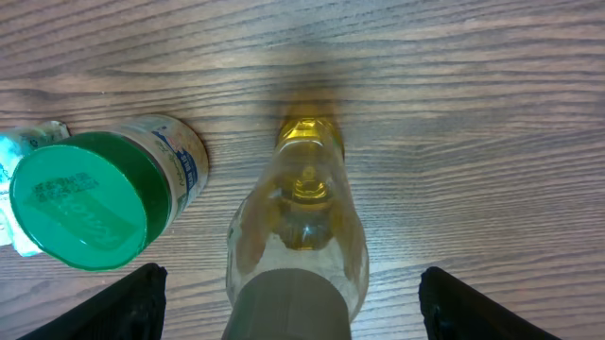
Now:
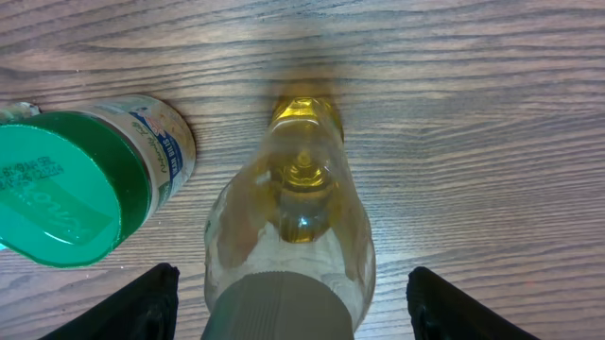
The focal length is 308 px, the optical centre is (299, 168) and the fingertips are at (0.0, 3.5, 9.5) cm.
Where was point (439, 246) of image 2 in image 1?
[435, 255]
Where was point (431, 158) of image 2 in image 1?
[426, 172]
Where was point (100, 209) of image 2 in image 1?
[128, 218]
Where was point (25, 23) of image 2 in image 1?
[59, 51]
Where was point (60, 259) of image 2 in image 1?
[90, 263]
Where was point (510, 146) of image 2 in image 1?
[499, 161]
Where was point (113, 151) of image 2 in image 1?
[141, 167]
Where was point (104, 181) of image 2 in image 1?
[133, 194]
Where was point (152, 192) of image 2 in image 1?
[172, 203]
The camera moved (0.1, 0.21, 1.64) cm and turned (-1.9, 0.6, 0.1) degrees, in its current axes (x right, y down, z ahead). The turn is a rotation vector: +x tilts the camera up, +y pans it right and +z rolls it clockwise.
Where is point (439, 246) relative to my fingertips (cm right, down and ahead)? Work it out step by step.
Same point in image 1: (435, 255)
Lens distortion: small
Corrected for the turn = (435, 255) rotated by (1.9, -0.6, -0.1) degrees = (430, 243)
Parallax in x = 430 − 439 = -9 px, too small to triangulate
Depth by eye ≈ 21.6 cm
Right of the camera = (x − centre x) × depth ÷ focal length = (439 − 299) × 21.6 ÷ 308 = 9.8 cm
Down from the camera = (y − centre y) × depth ÷ focal length = (246 − 168) × 21.6 ÷ 308 = 5.5 cm
From the fingertips = (right, down, depth) − fingertips = (9.8, 5.5, 21.6) − (0.0, 3.5, 9.5) = (9.8, 2.0, 12.1) cm
Between the fingers? no
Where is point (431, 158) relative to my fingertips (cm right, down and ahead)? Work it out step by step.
Same point in image 1: (426, 172)
Lens distortion: small
Corrected for the turn = (426, 172) rotated by (1.9, -0.6, -0.1) degrees = (422, 162)
Parallax in x = 422 − 431 = -9 px, too small to triangulate
Depth by eye ≈ 19.4 cm
Right of the camera = (x − centre x) × depth ÷ focal length = (431 − 299) × 19.4 ÷ 308 = 8.3 cm
Down from the camera = (y − centre y) × depth ÷ focal length = (158 − 168) × 19.4 ÷ 308 = -0.6 cm
From the fingertips = (right, down, depth) − fingertips = (8.3, -0.6, 19.4) − (0.0, 3.5, 9.5) = (8.3, -4.1, 9.9) cm
Between the fingers? no
